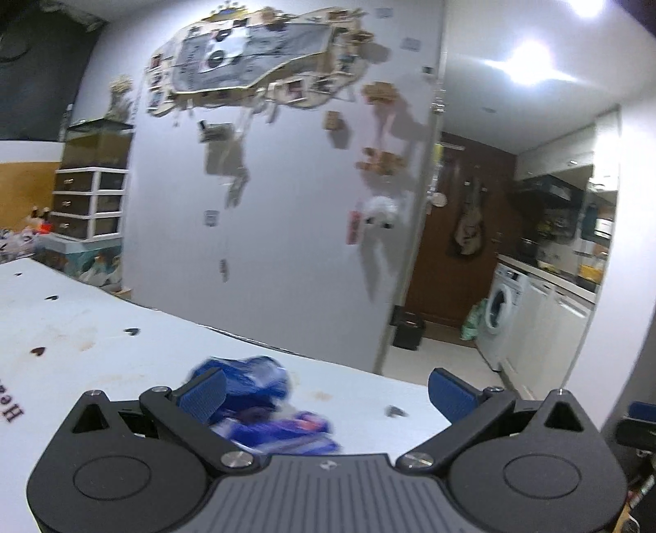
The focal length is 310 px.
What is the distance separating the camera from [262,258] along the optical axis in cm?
100.6

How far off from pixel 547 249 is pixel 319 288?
103.57 inches

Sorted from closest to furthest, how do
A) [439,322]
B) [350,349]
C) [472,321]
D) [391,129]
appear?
[391,129] < [350,349] < [472,321] < [439,322]

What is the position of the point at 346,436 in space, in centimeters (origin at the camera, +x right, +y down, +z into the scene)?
(2.1, 15.3, 31.8)

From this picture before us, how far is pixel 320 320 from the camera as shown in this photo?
102.2cm

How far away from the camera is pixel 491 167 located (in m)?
2.57

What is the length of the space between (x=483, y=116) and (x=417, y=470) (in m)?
2.66

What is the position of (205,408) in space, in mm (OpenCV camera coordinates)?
(-51, 46, 116)

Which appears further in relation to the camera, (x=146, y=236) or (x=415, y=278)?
(x=415, y=278)

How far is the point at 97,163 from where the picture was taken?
0.84 metres

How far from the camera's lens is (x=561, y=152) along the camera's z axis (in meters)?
1.59

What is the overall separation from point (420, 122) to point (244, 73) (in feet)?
2.05

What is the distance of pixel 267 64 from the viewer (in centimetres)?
80.2

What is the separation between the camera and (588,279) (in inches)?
47.52

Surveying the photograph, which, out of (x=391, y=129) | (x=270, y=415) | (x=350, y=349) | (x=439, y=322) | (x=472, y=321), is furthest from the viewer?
(x=439, y=322)

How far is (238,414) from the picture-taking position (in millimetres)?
280

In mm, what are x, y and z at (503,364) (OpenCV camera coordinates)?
(1390, 516, 2093)

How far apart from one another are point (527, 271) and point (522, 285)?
4.51 inches

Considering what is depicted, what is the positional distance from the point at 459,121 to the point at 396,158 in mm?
2026

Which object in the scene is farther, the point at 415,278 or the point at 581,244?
the point at 415,278

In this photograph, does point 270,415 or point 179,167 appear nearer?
point 270,415

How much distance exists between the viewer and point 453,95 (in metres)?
1.70

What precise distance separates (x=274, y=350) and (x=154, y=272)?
0.91 meters
